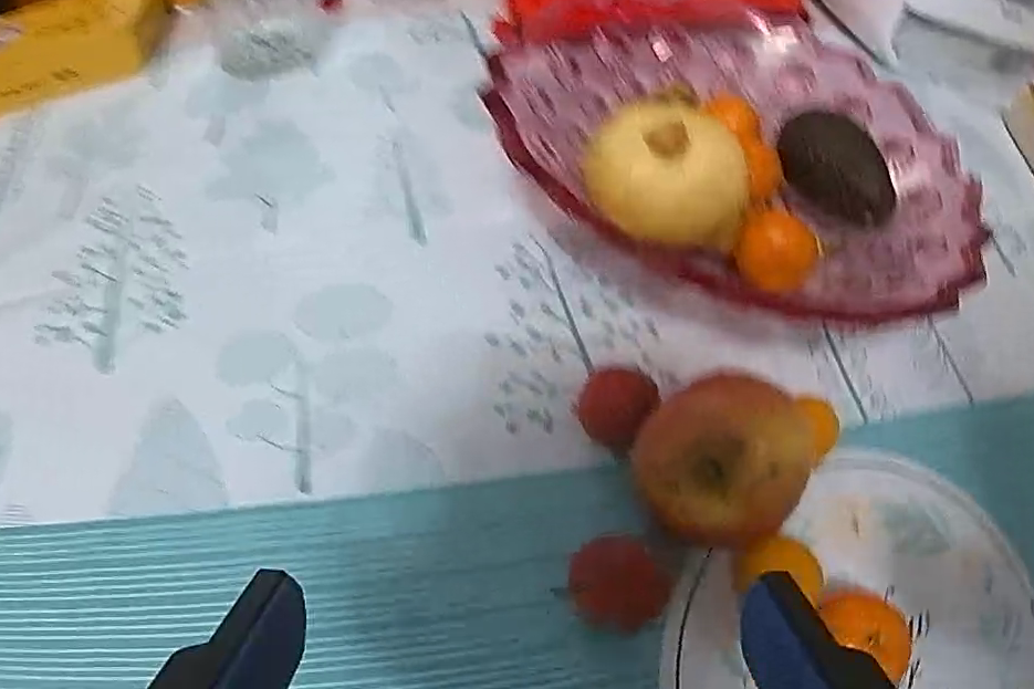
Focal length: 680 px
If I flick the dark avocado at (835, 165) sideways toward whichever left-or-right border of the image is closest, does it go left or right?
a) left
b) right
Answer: b) right
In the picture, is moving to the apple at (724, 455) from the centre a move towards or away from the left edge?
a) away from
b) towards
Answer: a) away from
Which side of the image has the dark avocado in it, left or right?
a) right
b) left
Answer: a) right
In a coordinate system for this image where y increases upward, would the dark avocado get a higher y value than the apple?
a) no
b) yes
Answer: b) yes
